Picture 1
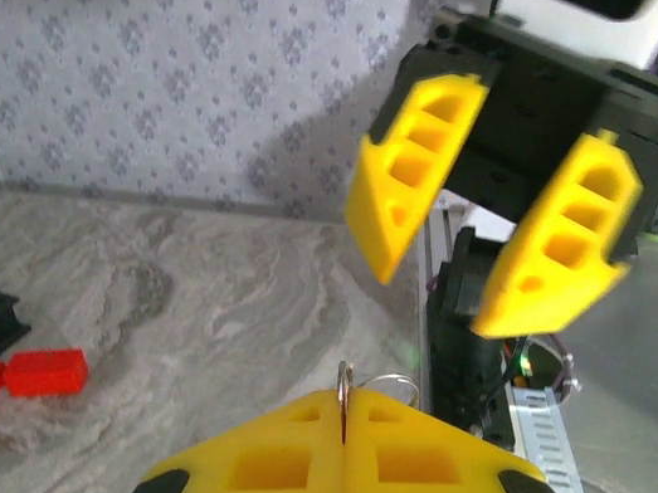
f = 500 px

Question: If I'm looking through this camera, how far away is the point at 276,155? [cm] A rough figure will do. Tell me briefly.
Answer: 76 cm.

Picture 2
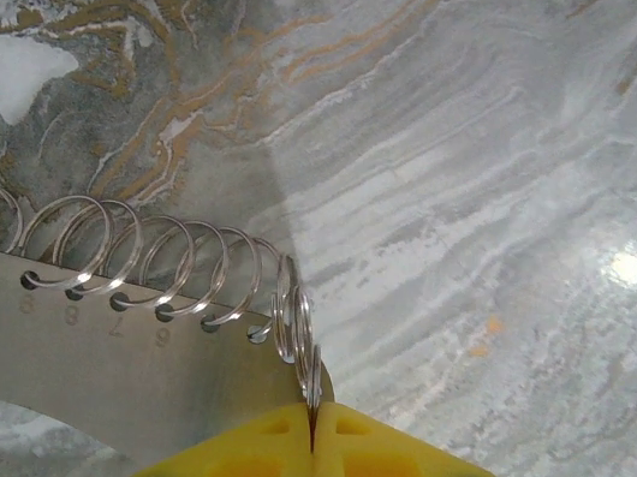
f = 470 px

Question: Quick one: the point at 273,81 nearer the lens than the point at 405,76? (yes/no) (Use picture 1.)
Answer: no

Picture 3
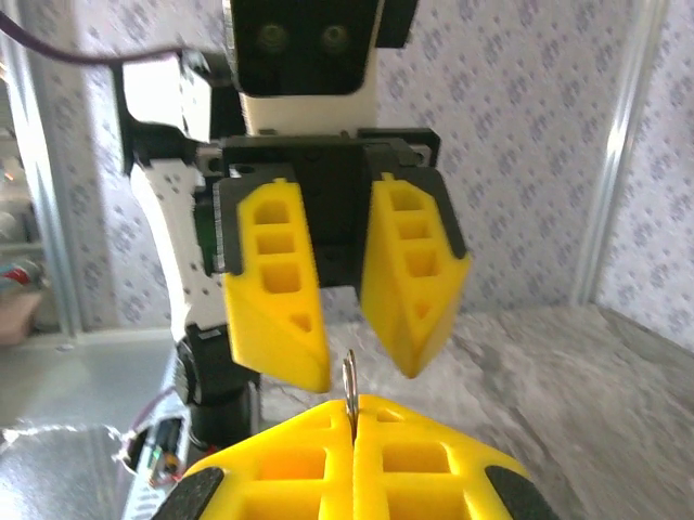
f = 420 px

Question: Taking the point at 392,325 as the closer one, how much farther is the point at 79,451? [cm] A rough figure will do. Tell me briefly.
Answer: by 33 cm

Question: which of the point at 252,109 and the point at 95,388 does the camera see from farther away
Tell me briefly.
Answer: The point at 95,388 is the farther one.

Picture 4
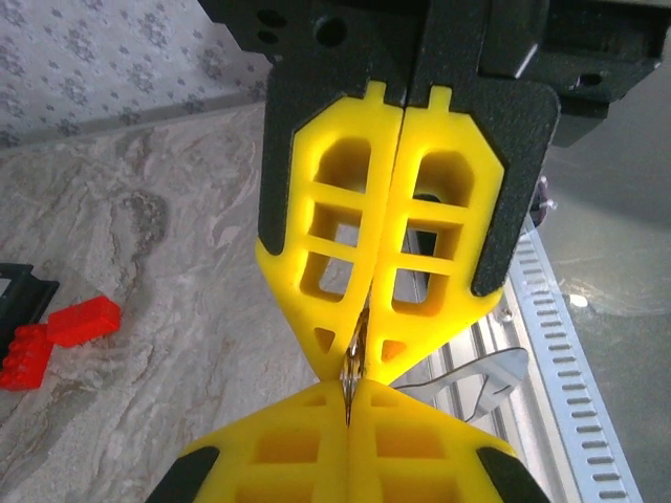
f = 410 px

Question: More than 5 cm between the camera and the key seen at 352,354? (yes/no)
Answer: yes

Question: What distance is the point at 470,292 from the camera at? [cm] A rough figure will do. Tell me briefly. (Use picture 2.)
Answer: Roughly 12 cm.

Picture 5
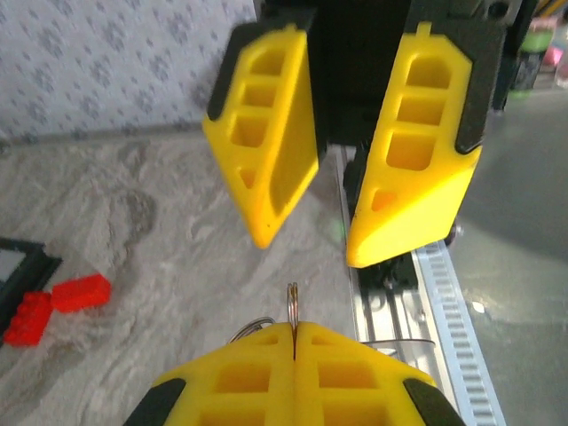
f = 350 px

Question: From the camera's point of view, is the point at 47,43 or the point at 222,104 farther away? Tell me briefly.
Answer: That would be the point at 47,43.

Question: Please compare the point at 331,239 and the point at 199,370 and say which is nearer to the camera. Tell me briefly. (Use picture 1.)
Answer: The point at 199,370 is closer to the camera.

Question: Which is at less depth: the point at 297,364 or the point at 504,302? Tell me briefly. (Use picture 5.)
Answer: the point at 297,364

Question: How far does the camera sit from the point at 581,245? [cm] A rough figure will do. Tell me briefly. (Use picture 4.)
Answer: About 40 cm from the camera.

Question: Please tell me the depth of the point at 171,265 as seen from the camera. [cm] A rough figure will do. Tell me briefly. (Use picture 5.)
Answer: Around 48 cm.

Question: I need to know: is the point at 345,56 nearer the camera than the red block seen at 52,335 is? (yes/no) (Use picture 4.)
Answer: yes

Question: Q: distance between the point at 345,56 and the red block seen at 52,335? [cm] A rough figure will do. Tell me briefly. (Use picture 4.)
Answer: Roughly 46 cm.

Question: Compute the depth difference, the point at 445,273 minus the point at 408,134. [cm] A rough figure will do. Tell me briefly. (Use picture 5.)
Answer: Around 34 cm deeper.

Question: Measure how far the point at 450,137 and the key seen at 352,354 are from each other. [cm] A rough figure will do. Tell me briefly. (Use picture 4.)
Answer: roughly 5 cm

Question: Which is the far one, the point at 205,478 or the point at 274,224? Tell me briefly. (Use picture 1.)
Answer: I think the point at 274,224.

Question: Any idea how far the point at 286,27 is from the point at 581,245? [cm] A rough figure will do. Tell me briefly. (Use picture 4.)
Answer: Straight line: 39 cm.

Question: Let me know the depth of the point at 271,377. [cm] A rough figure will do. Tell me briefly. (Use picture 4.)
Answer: I'd say 38 cm.

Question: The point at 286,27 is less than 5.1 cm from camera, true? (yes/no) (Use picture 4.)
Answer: no

